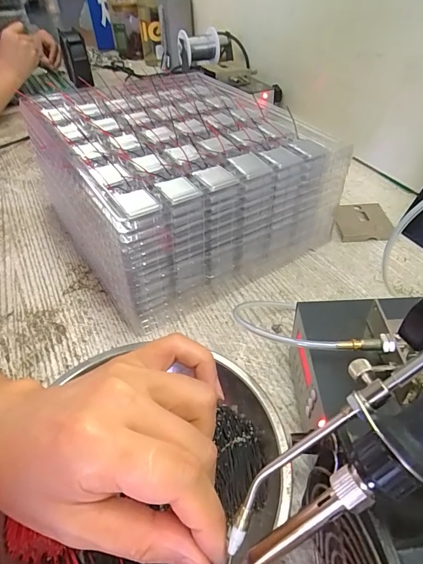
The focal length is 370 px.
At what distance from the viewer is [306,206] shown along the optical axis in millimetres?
394

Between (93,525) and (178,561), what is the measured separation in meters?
0.04

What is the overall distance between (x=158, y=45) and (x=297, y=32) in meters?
0.44

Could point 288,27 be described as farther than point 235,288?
Yes

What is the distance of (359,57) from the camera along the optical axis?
50.9cm

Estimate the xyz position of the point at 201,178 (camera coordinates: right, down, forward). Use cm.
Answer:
(-0.9, -9.4, 33.9)

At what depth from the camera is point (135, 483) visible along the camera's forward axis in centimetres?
13.6

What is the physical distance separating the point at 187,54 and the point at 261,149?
46.1 cm

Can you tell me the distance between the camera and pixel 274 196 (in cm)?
37.7

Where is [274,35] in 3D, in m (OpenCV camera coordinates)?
(0.127, -0.496, 0.747)

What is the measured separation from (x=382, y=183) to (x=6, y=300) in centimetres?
51.0

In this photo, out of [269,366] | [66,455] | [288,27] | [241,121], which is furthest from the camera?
[288,27]

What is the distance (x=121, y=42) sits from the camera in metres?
1.09

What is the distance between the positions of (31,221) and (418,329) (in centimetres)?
50.7

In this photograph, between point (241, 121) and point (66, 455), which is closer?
point (66, 455)

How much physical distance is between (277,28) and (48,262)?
2.110ft

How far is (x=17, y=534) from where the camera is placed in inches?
8.74

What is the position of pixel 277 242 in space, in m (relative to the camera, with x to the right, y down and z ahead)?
(0.070, -0.042, 0.394)

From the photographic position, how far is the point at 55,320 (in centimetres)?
37.9

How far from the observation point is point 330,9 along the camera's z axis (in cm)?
56.6

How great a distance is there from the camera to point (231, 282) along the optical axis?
39.9cm

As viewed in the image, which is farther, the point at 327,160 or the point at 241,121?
the point at 241,121

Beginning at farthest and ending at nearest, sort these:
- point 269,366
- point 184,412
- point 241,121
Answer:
point 241,121, point 269,366, point 184,412
